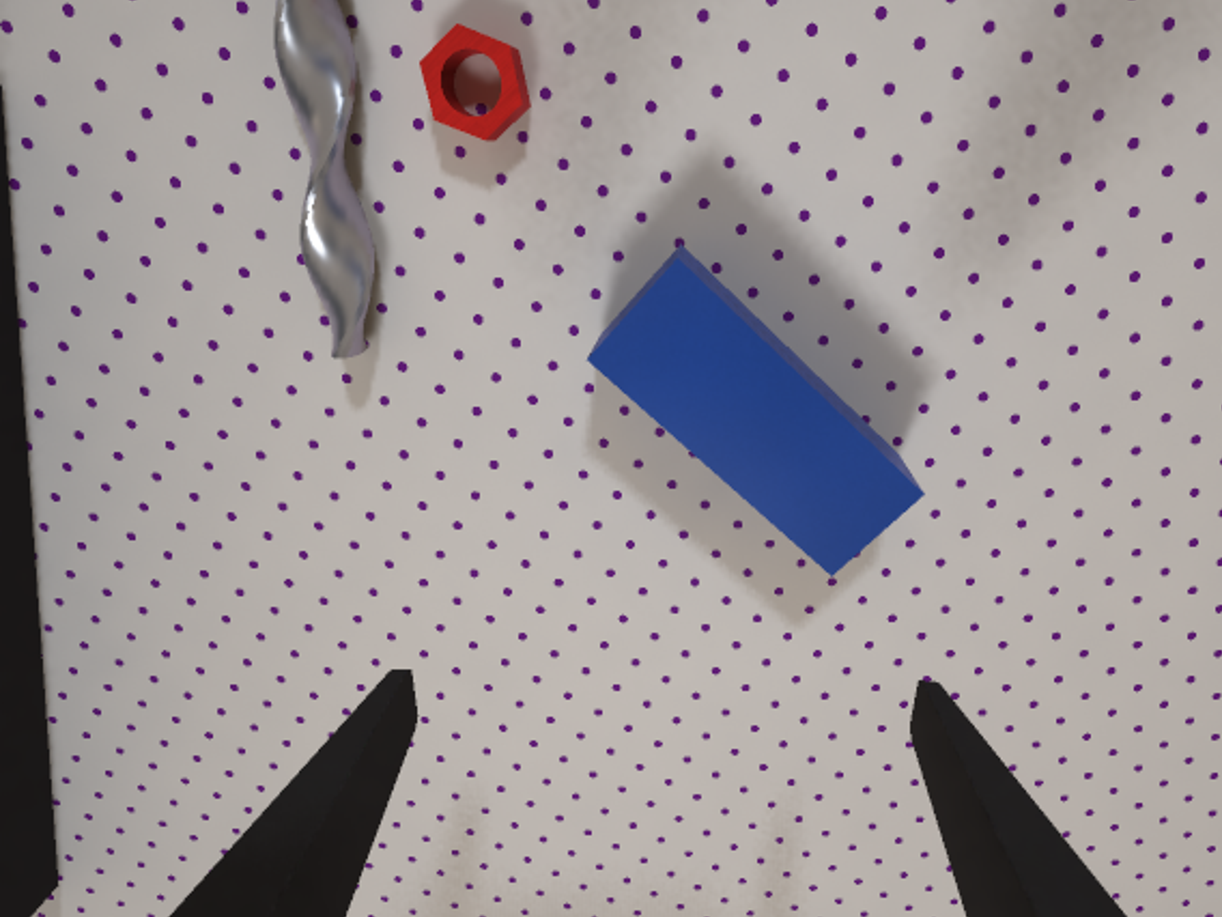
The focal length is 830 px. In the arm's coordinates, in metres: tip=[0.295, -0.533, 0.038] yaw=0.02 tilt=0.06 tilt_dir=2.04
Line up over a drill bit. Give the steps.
Drill bit: pixel (323, 117)
Spot straight below the gripper: (678, 508)
Gap right in the picture ≈ -0.063 m
Gap up in the picture ≈ 0.076 m
Picture right, in the arm's axes = (cos(yaw), sin(yaw)) = (cos(0.02), sin(0.02)) = (1.000, 0.020)
Picture up, in the arm's axes = (-sin(yaw), cos(yaw)) = (-0.020, 1.000)
Move = gap right * picture right + gap up * picture up = -0.063 * (1.000, 0.020) + 0.076 * (-0.020, 1.000) = (-0.065, 0.075) m
Target = tip + move = (0.295, -0.533) + (-0.065, 0.075) = (0.230, -0.458) m
Distance to move = sqrt((-0.065)^2 + 0.075^2) = 0.099 m
Lined up to begin with (within 0.02 m)? 0.099 >= 0.02, so no
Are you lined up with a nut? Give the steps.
Nut: pixel (446, 93)
Spot straight below the gripper: (678, 508)
Gap right in the picture ≈ -0.043 m
Gap up in the picture ≈ 0.081 m
Picture right, in the arm's axes = (cos(yaw), sin(yaw)) = (cos(0.02), sin(0.02)) = (1.000, 0.020)
Picture up, in the arm's axes = (-sin(yaw), cos(yaw)) = (-0.020, 1.000)
Move = gap right * picture right + gap up * picture up = -0.043 * (1.000, 0.020) + 0.081 * (-0.020, 1.000) = (-0.045, 0.080) m
Target = tip + move = (0.295, -0.533) + (-0.045, 0.080) = (0.250, -0.453) m
Distance to move = sqrt((-0.045)^2 + 0.080^2) = 0.092 m
Lined up (within 0.02 m)? 0.092 >= 0.02, so no
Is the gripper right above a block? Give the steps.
Block: pixel (754, 412)
Spot straight below the gripper: (678, 508)
Gap right in the picture ≈ 0.014 m
Gap up in the picture ≈ 0.030 m
Picture right, in the arm's axes = (cos(yaw), sin(yaw)) = (cos(0.02), sin(0.02)) = (1.000, 0.020)
Picture up, in the arm's axes = (-sin(yaw), cos(yaw)) = (-0.020, 1.000)
Move = gap right * picture right + gap up * picture up = 0.014 * (1.000, 0.020) + 0.030 * (-0.020, 1.000) = (0.013, 0.030) m
Target = tip + move = (0.295, -0.533) + (0.013, 0.030) = (0.308, -0.503) m
Distance to move = sqrt(0.013^2 + 0.030^2) = 0.033 m
Lined up (within 0.02 m)? 0.033 >= 0.02, so no
